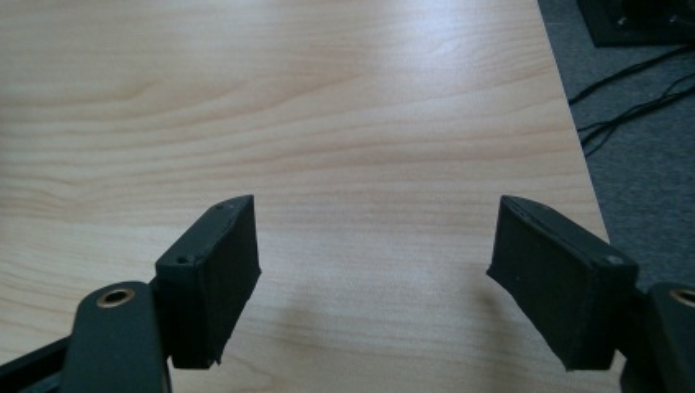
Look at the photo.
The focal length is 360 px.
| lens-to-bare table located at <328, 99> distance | 16.6cm. |
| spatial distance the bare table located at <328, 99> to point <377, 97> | 2.3cm. |
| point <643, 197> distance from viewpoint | 86.6cm. |
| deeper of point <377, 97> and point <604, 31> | Point <604, 31>. |
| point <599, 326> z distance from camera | 6.8cm. |
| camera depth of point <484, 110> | 15.1cm. |
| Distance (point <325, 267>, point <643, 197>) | 104.5cm. |
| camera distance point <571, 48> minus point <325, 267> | 104.0cm. |
